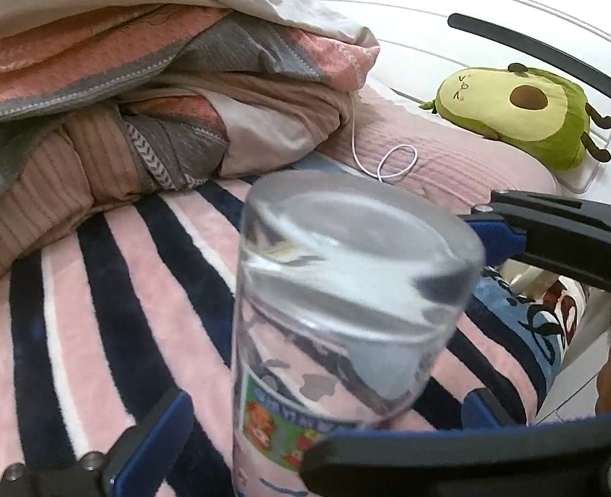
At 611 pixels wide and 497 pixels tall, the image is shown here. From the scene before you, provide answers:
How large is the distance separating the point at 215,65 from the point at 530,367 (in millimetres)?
448

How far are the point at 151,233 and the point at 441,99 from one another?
70.1 cm

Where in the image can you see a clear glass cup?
(330, 341)

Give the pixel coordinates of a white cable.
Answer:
[394, 159]

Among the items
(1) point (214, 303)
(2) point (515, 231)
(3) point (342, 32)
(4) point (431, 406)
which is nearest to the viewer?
(2) point (515, 231)

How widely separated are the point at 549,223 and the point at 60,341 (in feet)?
0.862

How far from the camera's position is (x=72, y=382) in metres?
0.143

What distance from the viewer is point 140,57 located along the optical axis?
10.08 inches

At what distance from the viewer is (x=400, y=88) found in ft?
2.945

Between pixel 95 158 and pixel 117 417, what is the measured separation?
0.242 metres

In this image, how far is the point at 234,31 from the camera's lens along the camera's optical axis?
0.309 metres

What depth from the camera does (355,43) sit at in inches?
18.54

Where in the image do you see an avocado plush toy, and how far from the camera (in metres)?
[517, 111], 0.517 metres

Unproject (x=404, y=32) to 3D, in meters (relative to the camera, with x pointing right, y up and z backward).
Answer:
(0.292, 0.703, -0.848)

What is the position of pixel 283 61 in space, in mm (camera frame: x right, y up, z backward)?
(-30, 233, -361)

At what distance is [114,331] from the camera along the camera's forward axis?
18.2 cm

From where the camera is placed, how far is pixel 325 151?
539 millimetres

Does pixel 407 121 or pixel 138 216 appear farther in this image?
pixel 407 121

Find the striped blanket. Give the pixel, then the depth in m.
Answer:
(79, 341), 0.168 m

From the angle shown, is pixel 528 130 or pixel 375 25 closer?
pixel 528 130

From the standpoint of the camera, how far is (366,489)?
0.044 metres
